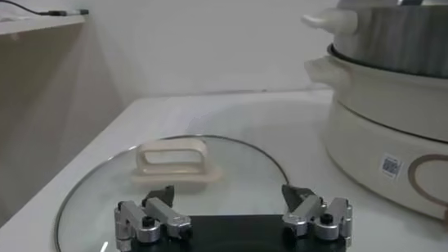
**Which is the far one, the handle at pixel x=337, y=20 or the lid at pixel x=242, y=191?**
lid

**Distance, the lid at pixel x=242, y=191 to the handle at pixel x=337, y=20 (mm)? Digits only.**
221

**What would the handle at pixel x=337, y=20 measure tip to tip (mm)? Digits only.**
63

